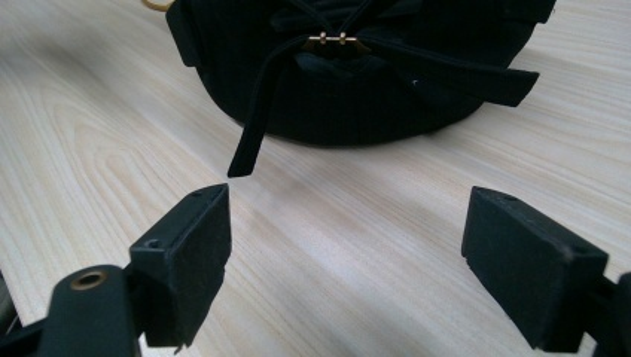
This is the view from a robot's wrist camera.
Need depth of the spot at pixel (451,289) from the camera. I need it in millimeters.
132mm, roughly.
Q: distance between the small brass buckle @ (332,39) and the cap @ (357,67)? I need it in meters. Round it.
That's roughly 0.03m.
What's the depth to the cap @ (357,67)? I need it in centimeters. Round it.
The camera is 16cm from the cap @ (357,67).
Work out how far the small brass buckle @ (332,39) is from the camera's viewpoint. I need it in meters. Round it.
Around 0.13m.
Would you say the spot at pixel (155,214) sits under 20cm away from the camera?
Yes
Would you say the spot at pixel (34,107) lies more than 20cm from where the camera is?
Yes
